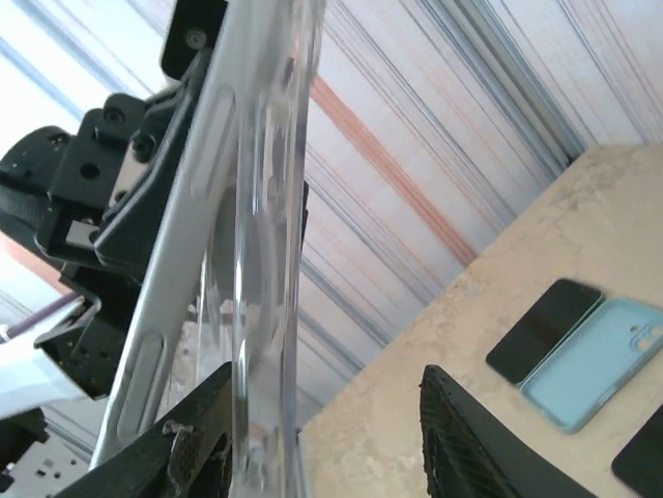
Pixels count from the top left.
point (622, 40) distance from viewpoint: 19.7 inches
point (451, 199) depth from viewpoint: 29.1 inches
straight-line distance point (451, 199) to point (622, 40): 12.8 inches
depth to point (411, 423): 21.2 inches
range to point (18, 127): 24.2 inches
point (621, 95) to point (327, 111) dist: 16.7 inches
